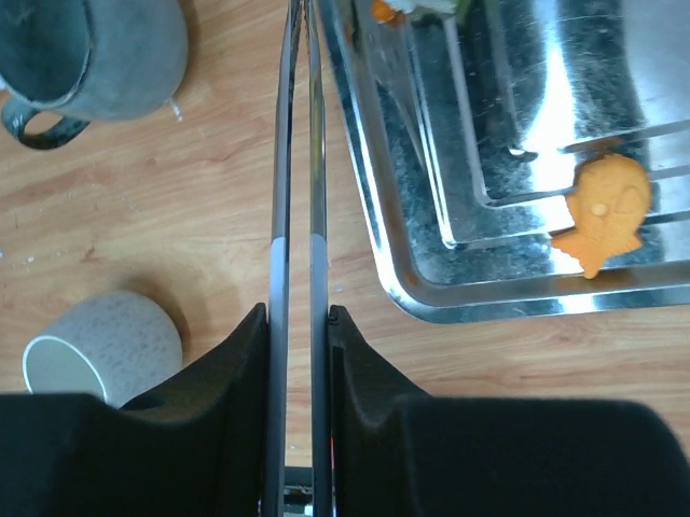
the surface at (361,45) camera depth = 25.8 cm
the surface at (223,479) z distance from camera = 6.1 cm
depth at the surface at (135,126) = 32.7 cm
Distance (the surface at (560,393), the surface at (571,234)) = 10.3 cm
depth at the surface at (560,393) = 28.7 cm
